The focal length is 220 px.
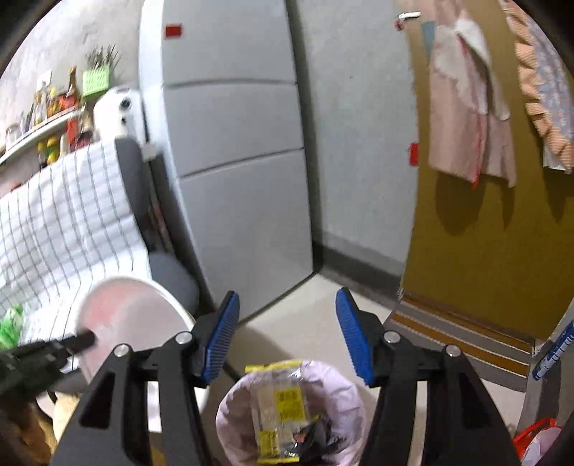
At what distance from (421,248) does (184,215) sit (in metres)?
0.77

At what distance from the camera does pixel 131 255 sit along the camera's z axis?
0.49 m

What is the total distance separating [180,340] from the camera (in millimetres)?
70

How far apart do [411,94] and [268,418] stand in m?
0.93

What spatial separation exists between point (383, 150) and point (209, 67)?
0.62m

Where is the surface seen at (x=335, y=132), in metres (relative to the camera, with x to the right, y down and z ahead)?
(0.190, -0.424, 0.772)

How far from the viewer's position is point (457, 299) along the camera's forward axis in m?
0.60

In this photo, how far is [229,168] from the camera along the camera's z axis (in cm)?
62.4

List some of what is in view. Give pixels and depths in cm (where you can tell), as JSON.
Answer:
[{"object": "red bag", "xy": [534, 433]}, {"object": "grey fridge", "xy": [233, 172], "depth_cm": 63.8}, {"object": "trash bin", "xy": [333, 386], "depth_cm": 35.0}, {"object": "yellow-brown door", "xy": [484, 233]}]

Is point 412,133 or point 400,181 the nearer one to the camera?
point 412,133

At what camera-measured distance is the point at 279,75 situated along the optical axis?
618 millimetres

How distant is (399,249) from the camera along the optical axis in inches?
30.54

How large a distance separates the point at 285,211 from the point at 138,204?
20.47 inches

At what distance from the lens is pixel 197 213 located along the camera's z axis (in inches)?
23.62

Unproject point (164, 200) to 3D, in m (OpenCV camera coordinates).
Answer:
(-0.428, -0.146, 0.681)

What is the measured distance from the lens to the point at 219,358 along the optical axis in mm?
77

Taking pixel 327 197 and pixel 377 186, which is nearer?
pixel 377 186

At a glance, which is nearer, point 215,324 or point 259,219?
point 215,324
